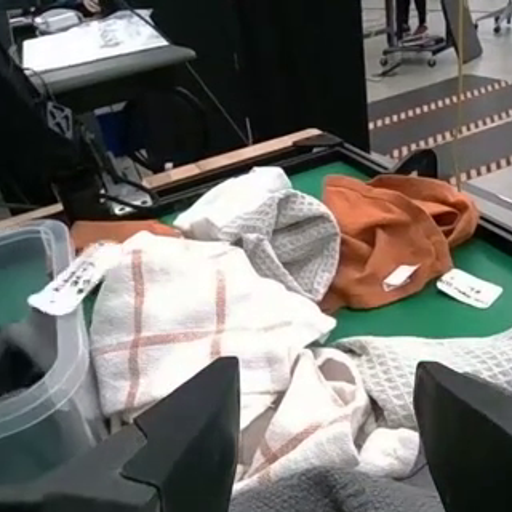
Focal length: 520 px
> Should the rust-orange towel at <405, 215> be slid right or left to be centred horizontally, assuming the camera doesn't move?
left
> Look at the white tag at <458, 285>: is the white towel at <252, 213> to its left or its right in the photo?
left
